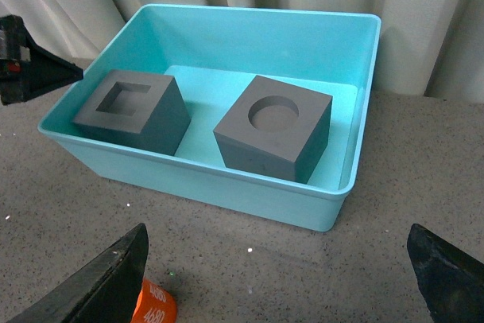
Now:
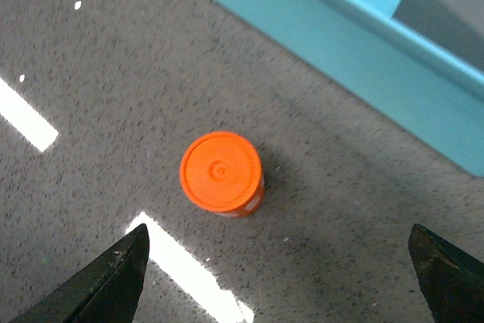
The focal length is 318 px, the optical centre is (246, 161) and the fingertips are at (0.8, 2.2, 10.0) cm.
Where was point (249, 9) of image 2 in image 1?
[132, 178]
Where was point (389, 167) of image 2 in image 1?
[264, 249]
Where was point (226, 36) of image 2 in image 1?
[124, 200]
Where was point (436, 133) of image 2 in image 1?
[286, 215]
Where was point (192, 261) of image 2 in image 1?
out of view
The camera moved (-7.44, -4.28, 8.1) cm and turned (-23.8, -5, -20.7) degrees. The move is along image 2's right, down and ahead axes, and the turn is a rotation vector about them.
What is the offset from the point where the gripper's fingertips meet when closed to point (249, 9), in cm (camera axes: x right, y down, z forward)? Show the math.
In image 1: (132, 178)
Lens distortion: small
With the camera's turn undone = (132, 178) rotated by (23.8, 5, 20.7) degrees = (180, 4)
Parallax in x = 180 - 249 = -69 px
Pixels from centre = 180 - 246 = -66 px
Depth = (focal length * move right - pixels from centre * move ahead) / parallax = (318 * (-7.44) - (-66) * 8.1) / (-69) = (-2365.92 - (-534.6)) / (-69) = -1831.32 / (-69) = 26.5 cm
Right of the camera = (x - centre x) * depth / focal length = (249 - 246) * 26.5 / 318 = 0.2 cm
Down from the camera = (y - centre y) * depth / focal length = (9 - 161) * 26.5 / 318 = -12.7 cm
From the fingertips = (right, down, depth) - fingertips = (0.2, -12.7, 26.5) - (0.8, 2.2, 10.0) = (-0.6, -14.9, 16.5) cm
Between the fingers? no
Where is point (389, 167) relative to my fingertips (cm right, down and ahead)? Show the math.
In image 1: (264, 249)
Lens distortion: small
With the camera's turn undone = (264, 249) rotated by (23.8, 5, 20.7) degrees = (283, 123)
Parallax in x = 283 - 389 = -106 px
Pixels from centre = 283 - 246 = 37 px
Depth = (focal length * move right - pixels from centre * move ahead) / parallax = (318 * (-7.44) - 37 * 8.1) / (-106) = (-2365.92 - 299.7) / (-106) = -2665.62 / (-106) = 25.1 cm
Right of the camera: about 11.5 cm
Down from the camera: about 0.5 cm
From the fingertips = (right, down, depth) - fingertips = (11.5, 0.5, 25.1) - (0.8, 2.2, 10.0) = (10.7, -1.7, 15.1) cm
Between the fingers? no
